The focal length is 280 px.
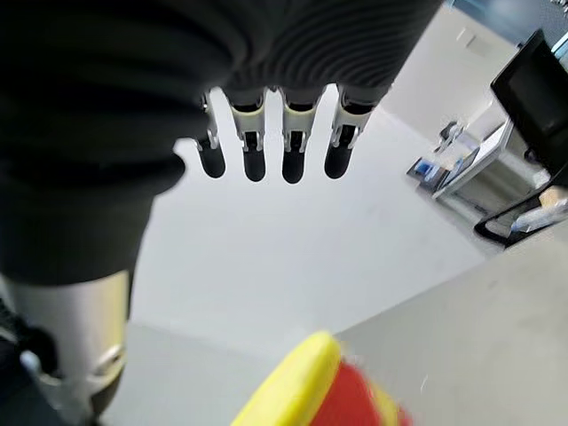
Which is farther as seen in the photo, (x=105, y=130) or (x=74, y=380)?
(x=74, y=380)

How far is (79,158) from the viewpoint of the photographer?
50 mm

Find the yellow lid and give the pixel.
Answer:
(296, 382)

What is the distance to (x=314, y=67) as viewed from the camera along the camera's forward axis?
0.074 metres

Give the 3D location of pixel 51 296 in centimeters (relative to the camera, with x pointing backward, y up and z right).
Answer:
(-6.2, -1.6, -4.9)

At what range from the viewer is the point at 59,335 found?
6.9cm

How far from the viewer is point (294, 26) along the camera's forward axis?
6.2 centimetres

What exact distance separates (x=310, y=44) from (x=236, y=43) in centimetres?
2.3

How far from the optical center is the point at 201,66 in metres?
0.052

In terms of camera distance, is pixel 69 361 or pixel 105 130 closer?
pixel 105 130

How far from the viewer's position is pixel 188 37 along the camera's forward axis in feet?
0.155

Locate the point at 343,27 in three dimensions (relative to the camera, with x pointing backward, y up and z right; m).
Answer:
(-0.063, 0.044, 0.016)

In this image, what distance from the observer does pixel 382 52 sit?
0.232ft

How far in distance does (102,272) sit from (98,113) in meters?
0.035

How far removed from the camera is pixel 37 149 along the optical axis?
0.158 feet
